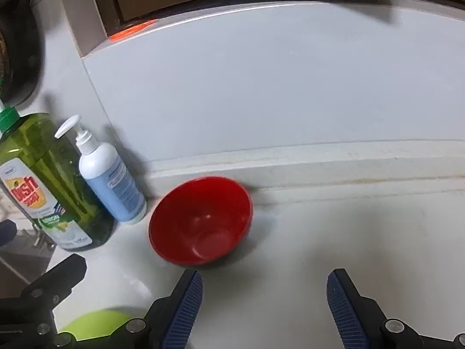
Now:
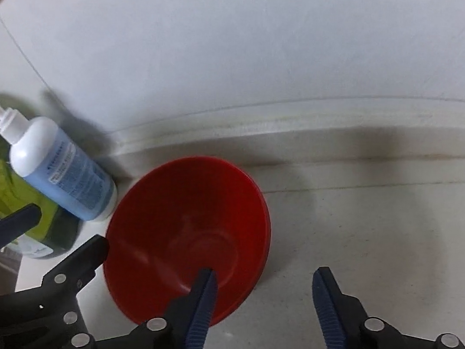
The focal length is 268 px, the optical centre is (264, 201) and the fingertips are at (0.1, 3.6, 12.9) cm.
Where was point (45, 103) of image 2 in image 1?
[105, 134]
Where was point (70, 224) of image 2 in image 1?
[106, 224]
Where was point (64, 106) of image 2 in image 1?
[119, 138]
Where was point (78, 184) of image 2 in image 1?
[125, 192]
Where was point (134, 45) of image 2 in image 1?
[179, 107]
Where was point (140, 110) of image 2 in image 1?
[173, 148]
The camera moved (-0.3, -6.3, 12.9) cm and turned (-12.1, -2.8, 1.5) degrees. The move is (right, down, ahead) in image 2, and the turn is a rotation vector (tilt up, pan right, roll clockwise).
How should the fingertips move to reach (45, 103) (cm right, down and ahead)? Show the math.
Same point in image 1: (105, 134)
Lens distortion: too large to triangulate
Depth ≈ 18.6 cm
Right of the camera ≈ -21.8 cm
Down from the camera ≈ -9.8 cm
Offset = (right, down, depth) − fingertips = (-21.8, -9.8, 18.6) − (0.1, 3.6, 12.9) = (-21.9, -13.4, 5.7) cm
Would closing now pinch that exact spot? no
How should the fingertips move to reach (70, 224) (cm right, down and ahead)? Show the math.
Same point in image 1: (106, 224)
Lens distortion: too large to triangulate
Depth ≈ 24.8 cm
Right of the camera ≈ -22.3 cm
Down from the camera ≈ 2.6 cm
Offset = (right, down, depth) − fingertips = (-22.3, 2.6, 24.8) − (0.1, 3.6, 12.9) = (-22.4, -1.0, 11.9) cm
Would closing now pinch that exact spot? no
